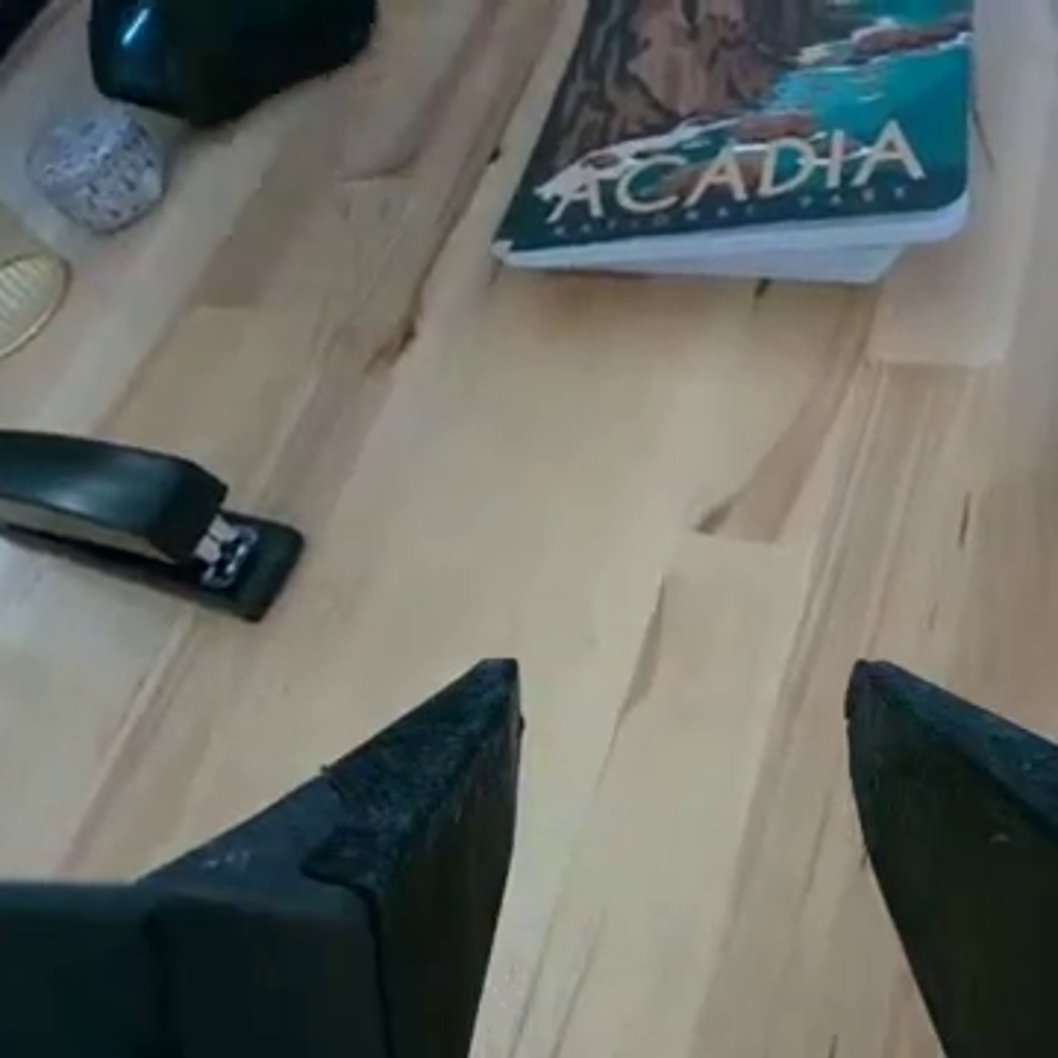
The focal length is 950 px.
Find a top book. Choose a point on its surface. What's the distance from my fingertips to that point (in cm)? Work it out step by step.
Where the fingertips would meet: pixel (657, 704), depth ≈ 11.0 cm
Top book: pixel (753, 130), depth ≈ 33.0 cm
Ahead = object depth - fingertip depth = 33.0 - 11.0 = 22.0 cm
Right of the fingertips ≈ 5.4 cm
Down from the fingertips ≈ -16.1 cm
Distance = sqrt(ahead^2 + right^2 + down^2) = sqrt(22.0^2 + 5.4^2 + (-16.1)^2) = 27.8 cm
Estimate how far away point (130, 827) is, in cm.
31.4
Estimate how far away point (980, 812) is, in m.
0.071
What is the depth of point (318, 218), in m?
0.448
